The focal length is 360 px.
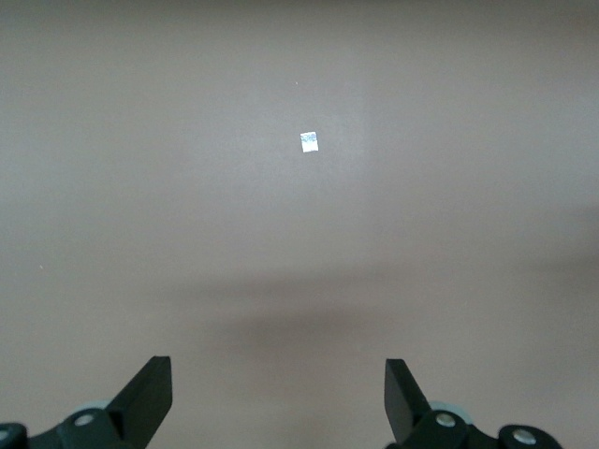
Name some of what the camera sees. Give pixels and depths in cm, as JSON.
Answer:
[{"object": "small tag", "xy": [309, 142], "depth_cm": 57.3}]

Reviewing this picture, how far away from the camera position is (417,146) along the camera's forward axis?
578 mm

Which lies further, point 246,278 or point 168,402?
point 246,278

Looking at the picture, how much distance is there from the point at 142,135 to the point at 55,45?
185 mm

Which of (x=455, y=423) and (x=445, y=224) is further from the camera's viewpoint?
(x=445, y=224)

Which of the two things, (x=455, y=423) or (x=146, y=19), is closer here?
(x=455, y=423)

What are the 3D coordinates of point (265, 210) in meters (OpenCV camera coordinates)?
(-0.059, -0.028, 0.581)

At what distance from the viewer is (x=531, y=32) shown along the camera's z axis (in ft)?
1.860

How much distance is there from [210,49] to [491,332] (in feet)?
2.130

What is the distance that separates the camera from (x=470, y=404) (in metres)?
0.618

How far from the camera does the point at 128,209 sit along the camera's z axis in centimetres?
57.5

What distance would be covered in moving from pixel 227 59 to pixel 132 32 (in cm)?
15.1

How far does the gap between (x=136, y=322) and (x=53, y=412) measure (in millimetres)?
209

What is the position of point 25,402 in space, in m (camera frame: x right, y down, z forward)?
(-0.459, 0.289, 0.598)

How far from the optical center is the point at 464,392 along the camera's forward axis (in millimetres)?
615

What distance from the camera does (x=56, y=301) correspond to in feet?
1.919

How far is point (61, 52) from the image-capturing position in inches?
21.70

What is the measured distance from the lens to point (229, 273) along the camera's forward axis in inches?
23.17
